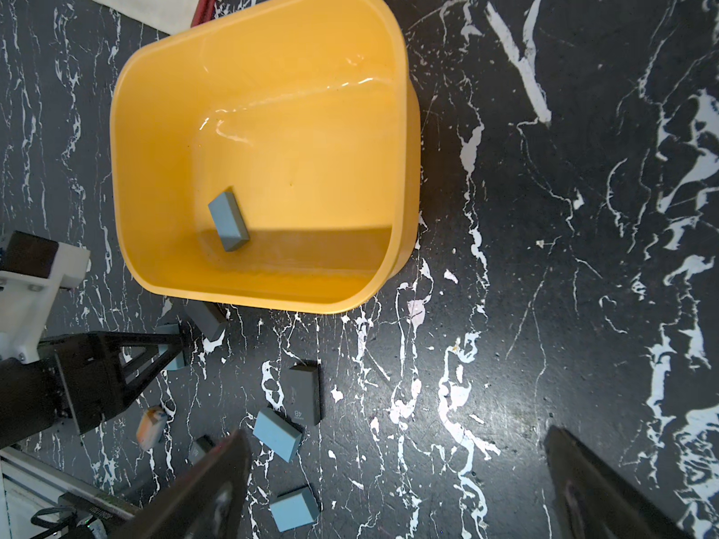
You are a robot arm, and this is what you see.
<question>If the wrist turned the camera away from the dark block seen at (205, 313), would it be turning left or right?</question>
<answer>right</answer>
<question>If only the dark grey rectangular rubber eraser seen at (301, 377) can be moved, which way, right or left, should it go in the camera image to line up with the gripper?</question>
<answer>right</answer>
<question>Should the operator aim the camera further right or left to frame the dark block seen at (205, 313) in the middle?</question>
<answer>left</answer>
